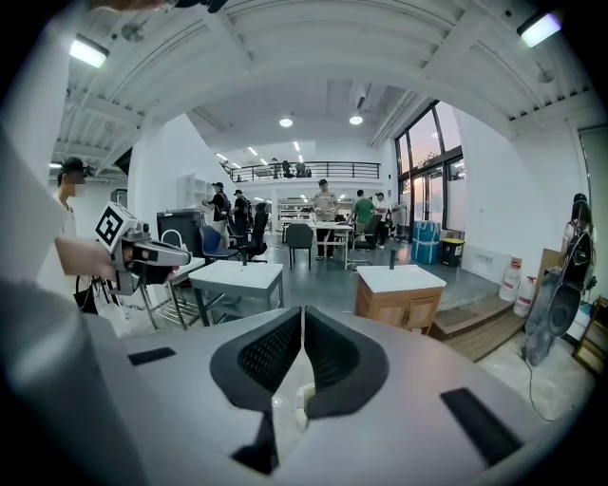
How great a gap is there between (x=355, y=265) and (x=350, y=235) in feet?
1.865

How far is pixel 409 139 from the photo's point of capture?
414.0 cm

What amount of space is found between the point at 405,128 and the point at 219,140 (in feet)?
26.017

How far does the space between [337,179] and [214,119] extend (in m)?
6.176

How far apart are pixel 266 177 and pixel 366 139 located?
528.7cm

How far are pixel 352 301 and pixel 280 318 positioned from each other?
164.1cm

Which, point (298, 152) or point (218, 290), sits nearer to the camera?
point (218, 290)

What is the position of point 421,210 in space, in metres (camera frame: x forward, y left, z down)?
(3.996, -3.792, -0.940)

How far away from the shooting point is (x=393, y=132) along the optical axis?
4.561 metres

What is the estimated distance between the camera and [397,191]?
5351 mm

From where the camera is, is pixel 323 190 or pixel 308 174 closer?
pixel 323 190

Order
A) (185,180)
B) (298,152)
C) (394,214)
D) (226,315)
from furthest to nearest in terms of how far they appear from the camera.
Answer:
(298,152), (394,214), (185,180), (226,315)

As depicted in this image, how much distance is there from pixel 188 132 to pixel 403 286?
4.953 m

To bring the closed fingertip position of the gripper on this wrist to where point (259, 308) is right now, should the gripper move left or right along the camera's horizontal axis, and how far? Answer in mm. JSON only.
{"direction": "left", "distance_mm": 402}

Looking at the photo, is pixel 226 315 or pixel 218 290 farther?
pixel 226 315

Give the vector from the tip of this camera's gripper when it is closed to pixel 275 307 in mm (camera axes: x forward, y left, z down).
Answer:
(1070, 271, 548)

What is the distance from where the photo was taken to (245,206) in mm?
3845

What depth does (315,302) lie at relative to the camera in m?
1.492

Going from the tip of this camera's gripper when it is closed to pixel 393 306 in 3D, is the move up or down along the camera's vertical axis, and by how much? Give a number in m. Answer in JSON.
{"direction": "down", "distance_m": 0.402}

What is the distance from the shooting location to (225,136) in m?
5.243

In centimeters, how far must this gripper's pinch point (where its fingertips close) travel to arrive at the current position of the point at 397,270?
129.2

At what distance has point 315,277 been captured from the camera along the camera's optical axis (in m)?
2.125

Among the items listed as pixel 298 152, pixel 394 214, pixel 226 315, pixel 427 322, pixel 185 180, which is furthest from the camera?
pixel 298 152

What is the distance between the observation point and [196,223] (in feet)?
5.555

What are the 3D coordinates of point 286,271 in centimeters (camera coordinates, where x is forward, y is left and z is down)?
(233.7, 33.7, 55.4)

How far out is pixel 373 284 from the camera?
2.989ft

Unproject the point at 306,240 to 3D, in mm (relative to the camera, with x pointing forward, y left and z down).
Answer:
(2244, 6, 32)
